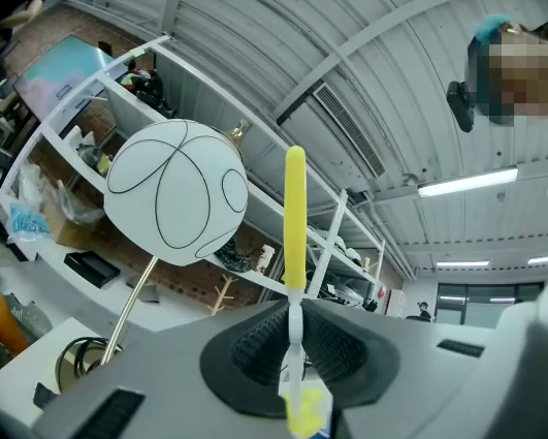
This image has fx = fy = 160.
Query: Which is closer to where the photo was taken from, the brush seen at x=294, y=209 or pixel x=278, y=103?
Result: the brush seen at x=294, y=209
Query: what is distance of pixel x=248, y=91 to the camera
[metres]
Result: 1.80 m
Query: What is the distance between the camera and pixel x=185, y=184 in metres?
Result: 0.10 m
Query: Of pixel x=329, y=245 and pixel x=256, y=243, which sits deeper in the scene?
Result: pixel x=256, y=243
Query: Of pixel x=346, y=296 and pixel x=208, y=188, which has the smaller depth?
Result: pixel x=208, y=188
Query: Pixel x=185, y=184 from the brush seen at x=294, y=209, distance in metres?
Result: 0.07 m
